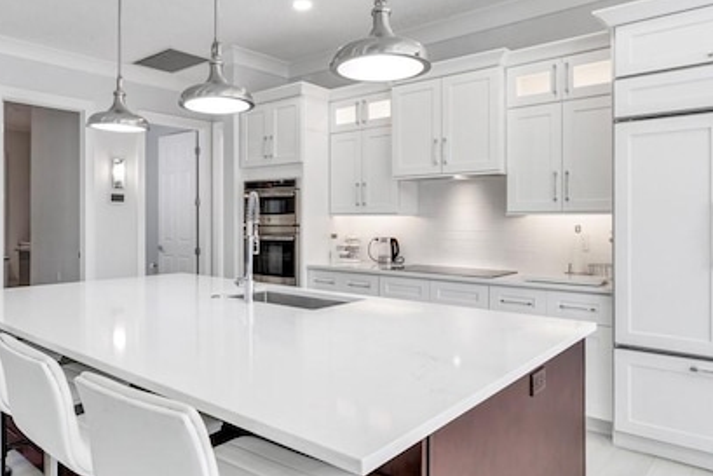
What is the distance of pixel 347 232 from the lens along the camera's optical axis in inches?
195

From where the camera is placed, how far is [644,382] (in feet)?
10.00

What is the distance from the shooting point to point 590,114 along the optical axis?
342cm

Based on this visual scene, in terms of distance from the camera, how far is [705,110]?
2.81 meters

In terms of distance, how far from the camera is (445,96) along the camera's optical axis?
155 inches

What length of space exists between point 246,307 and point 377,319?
2.05ft

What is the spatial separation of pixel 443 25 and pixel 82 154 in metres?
3.41

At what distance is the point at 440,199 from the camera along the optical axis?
4.43 metres

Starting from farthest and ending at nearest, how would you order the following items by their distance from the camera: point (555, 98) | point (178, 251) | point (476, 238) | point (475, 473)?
1. point (178, 251)
2. point (476, 238)
3. point (555, 98)
4. point (475, 473)

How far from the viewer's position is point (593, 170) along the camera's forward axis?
135 inches

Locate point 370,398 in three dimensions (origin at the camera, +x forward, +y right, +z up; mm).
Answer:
(1183, 25, -349)

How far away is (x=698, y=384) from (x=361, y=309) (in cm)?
185

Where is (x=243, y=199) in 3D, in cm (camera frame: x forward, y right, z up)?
(507, -111, 37)

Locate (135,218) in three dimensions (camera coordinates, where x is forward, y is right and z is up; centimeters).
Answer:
(524, -226, 20)

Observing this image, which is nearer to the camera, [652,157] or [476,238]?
[652,157]

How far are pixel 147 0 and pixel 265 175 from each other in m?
1.76

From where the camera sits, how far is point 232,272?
5129 millimetres

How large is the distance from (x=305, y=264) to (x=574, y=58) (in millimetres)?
2492

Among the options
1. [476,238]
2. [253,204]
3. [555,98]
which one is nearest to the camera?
[253,204]

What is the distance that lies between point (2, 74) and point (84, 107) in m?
0.70

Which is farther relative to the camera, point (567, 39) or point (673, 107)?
point (567, 39)

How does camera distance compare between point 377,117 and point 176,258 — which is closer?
point 377,117

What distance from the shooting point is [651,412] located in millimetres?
3024
